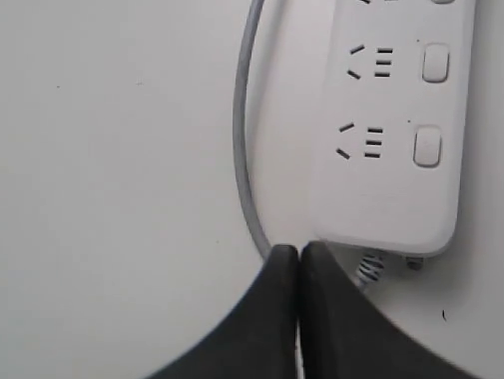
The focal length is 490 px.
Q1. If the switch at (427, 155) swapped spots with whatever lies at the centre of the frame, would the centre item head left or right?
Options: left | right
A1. right

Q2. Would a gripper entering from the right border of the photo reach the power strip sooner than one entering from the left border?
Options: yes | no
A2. yes

